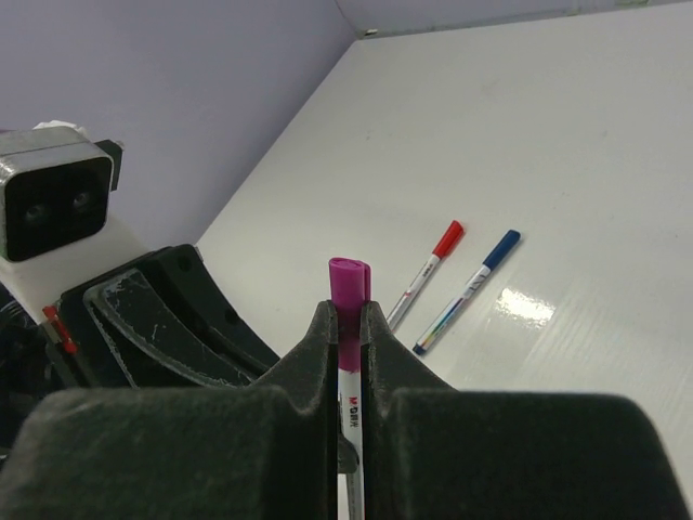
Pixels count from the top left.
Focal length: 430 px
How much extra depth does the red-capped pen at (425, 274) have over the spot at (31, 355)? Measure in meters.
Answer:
0.207
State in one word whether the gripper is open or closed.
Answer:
Closed
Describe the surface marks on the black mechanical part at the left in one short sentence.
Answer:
It has pale scratches and scuffs along its edges.
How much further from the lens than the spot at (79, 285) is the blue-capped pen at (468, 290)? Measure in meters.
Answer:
0.211
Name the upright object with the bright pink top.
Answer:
A capped pen
